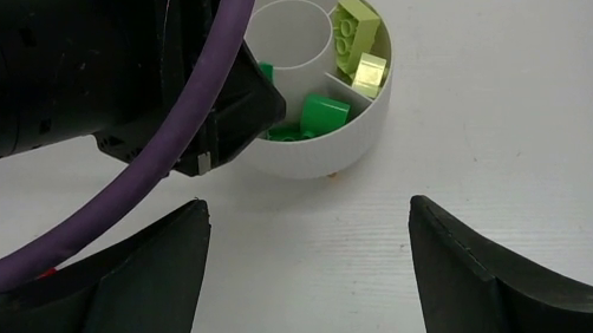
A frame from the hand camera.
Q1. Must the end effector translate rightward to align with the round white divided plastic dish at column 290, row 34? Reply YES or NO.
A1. NO.

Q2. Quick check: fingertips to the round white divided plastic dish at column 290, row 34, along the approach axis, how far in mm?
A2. 207 mm along the approach axis.

